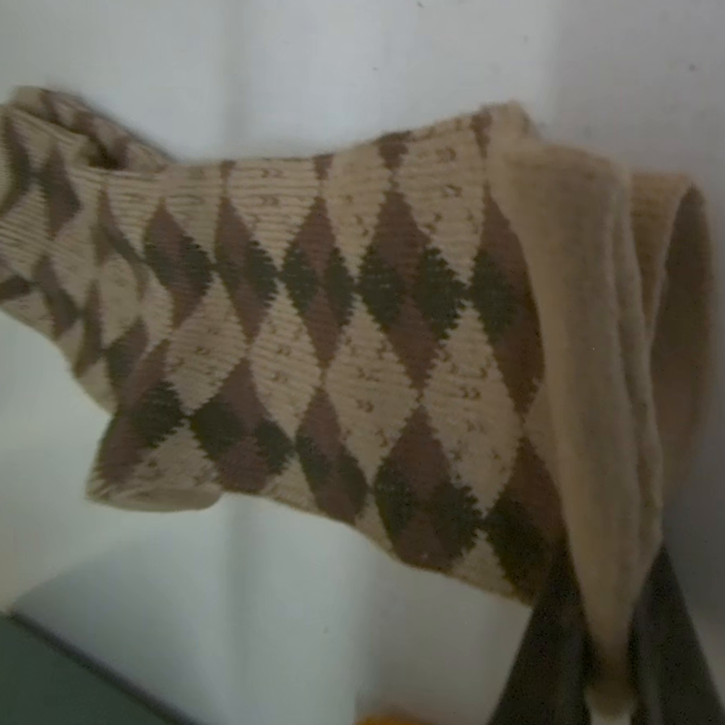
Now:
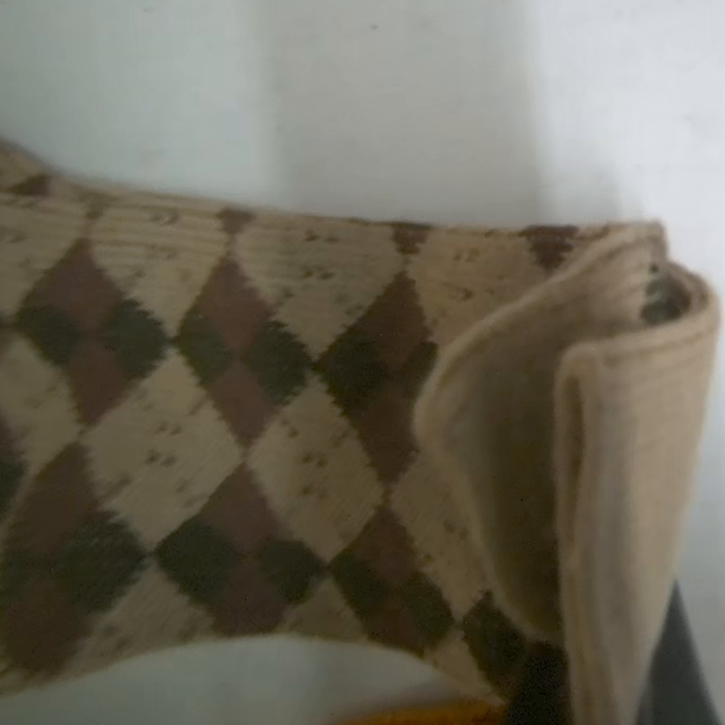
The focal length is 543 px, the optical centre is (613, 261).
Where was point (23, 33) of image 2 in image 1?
[294, 63]
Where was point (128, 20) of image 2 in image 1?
[362, 68]
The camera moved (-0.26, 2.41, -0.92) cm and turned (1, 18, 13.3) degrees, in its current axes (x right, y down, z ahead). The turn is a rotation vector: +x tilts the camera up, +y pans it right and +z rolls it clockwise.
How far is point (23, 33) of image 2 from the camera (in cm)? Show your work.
In image 1: (294, 63)
Lens distortion: small, but non-square pixels can throw off triangulation
Depth ≈ 11.2 cm
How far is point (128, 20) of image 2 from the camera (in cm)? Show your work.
In image 1: (362, 68)
Lens distortion: small, but non-square pixels can throw off triangulation
Depth ≈ 10.8 cm
